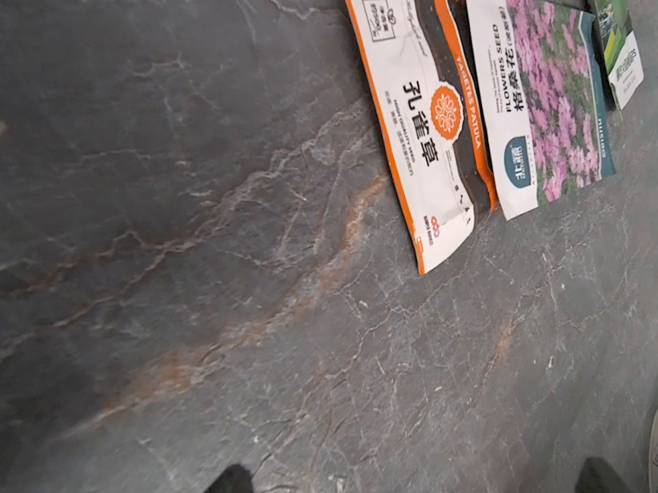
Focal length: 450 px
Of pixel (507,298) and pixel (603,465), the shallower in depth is pixel (603,465).
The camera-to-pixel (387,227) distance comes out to 18 cm.
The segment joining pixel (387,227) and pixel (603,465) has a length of 11 cm.
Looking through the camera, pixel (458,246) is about 21 cm away.
